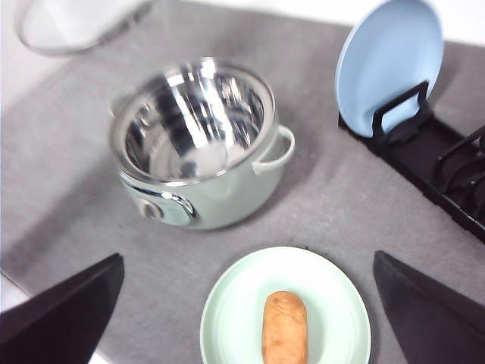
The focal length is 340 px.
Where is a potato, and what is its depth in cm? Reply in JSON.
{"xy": [285, 327], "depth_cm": 37.8}
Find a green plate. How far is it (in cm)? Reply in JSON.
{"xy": [235, 303], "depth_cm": 44.7}
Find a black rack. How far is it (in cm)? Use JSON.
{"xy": [424, 155], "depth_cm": 53.2}
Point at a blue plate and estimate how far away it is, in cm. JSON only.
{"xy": [388, 64], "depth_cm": 53.0}
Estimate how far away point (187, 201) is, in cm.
43.1
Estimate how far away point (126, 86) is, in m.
0.780
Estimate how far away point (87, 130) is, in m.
0.713
